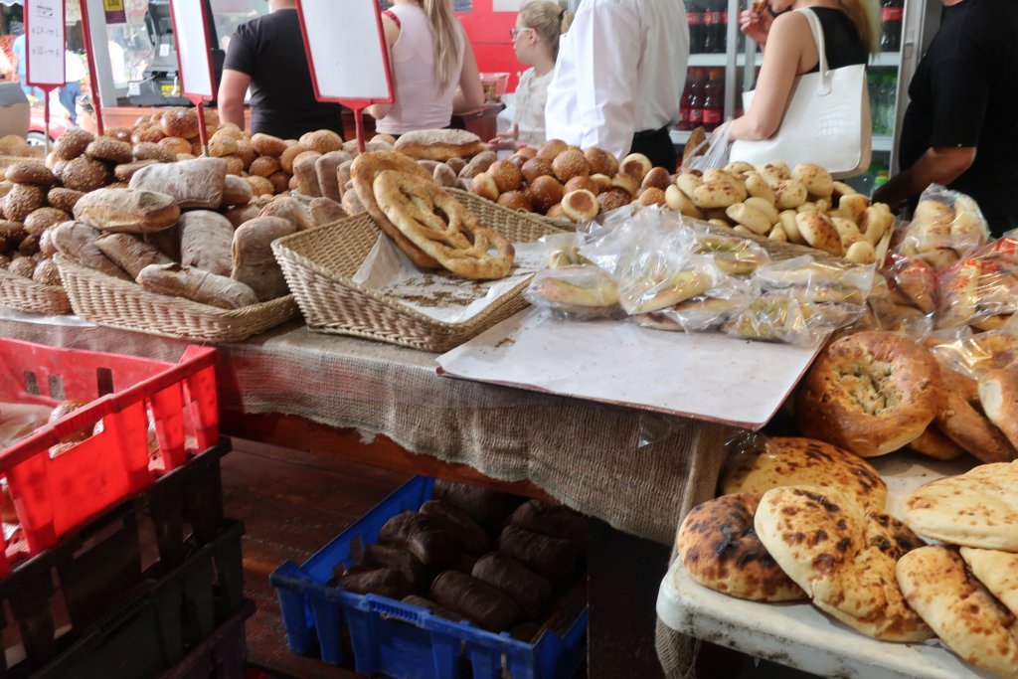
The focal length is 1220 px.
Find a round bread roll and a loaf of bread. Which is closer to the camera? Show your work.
Round bread roll: at (841, 559), depth ≈ 146.1 cm
Loaf of bread: at (196, 285), depth ≈ 212.2 cm
Depths: 146.1 < 212.2
Answer: round bread roll
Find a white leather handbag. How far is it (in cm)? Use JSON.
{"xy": [818, 120], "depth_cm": 296.9}
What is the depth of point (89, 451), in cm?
182.1
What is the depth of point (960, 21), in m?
2.99
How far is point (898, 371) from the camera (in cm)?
179.6
